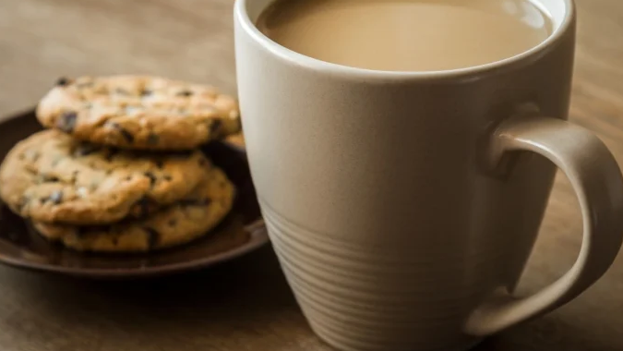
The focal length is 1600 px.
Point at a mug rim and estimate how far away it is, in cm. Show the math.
Position in the image: (400, 75)
Opposite edges: (233, 14), (571, 19)
Size in the image = √((571 - 233)² + (19 - 14)²) = 338 px
Physical size ≈ 9.2 cm
Distance from the camera = focal length × physical size / size in the image = 1600 × 9.2 / 338 = 43.6 cm
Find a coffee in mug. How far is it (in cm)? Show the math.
Position in the image: (404, 20)
Opposite edges: (257, 20), (548, 23)
Size in the image = √((548 - 257)² + (23 - 20)²) = 291 px
Physical size ≈ 8.8 cm
Distance from the camera = focal length × physical size / size in the image = 1600 × 8.8 / 291 = 48.4 cm
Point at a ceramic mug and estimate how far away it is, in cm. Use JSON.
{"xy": [419, 166], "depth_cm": 44.0}
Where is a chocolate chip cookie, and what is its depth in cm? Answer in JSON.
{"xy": [92, 179], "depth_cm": 51.1}
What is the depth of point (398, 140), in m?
0.44
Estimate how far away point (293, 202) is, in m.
0.46
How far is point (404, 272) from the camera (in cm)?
46.1
